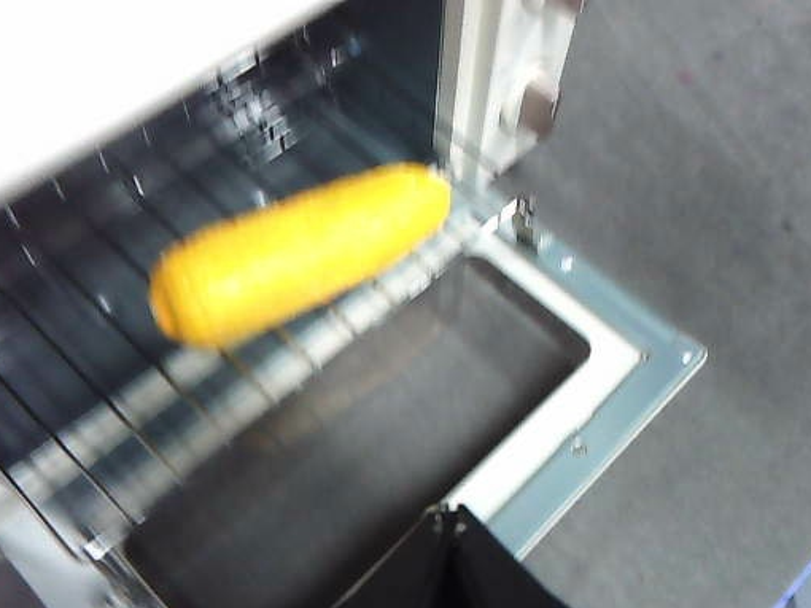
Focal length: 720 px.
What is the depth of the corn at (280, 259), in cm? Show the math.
True size: about 13.4 cm
Edge pixels: (152, 314), (448, 188)
Size in pixels = sqrt((448 - 152)^2 + (314 - 188)^2) = 322 px
Distance = focal length * true size / size in pixels = 720 * 13.4 / 322 = 30.0 cm
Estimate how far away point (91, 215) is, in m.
0.379
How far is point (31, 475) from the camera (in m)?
0.292
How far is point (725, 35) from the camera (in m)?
0.519
